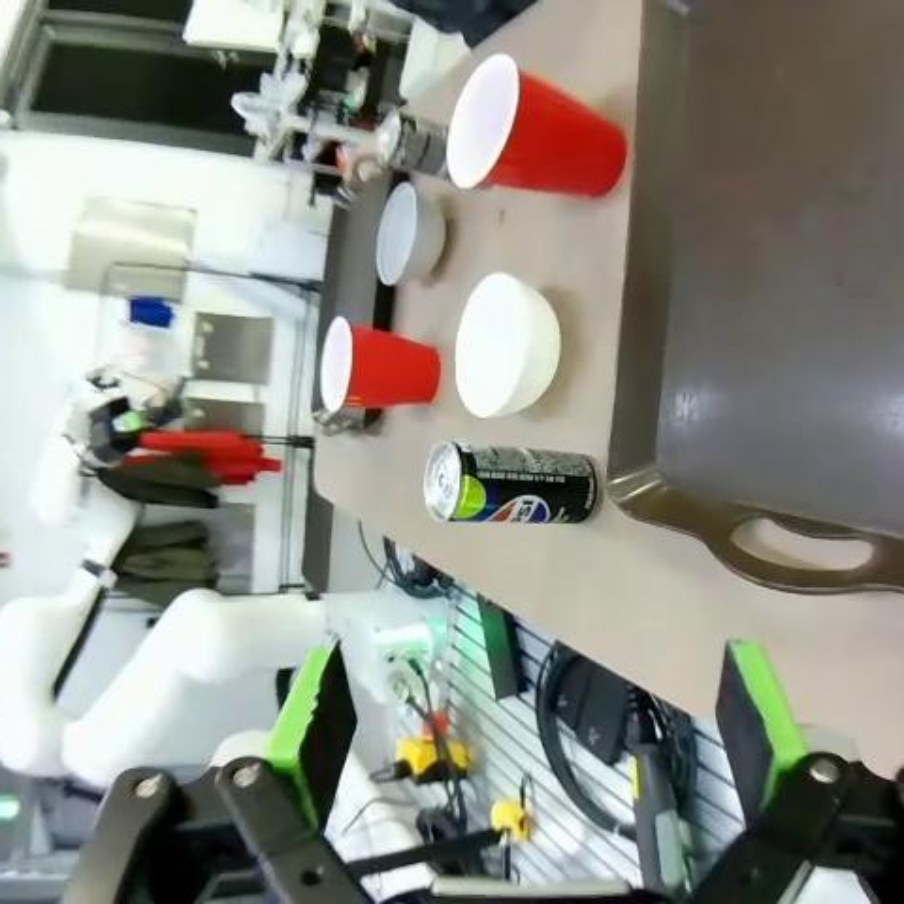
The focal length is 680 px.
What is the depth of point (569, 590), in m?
0.509
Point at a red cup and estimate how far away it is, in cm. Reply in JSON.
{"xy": [522, 132], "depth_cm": 41.0}
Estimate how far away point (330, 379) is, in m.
0.710
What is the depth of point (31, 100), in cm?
277.3
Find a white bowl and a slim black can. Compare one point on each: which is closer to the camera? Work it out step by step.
White bowl: pixel (509, 338), depth ≈ 50.2 cm
Slim black can: pixel (492, 481), depth ≈ 43.0 cm
Depths: 43.0 < 50.2
Closer to the camera: slim black can
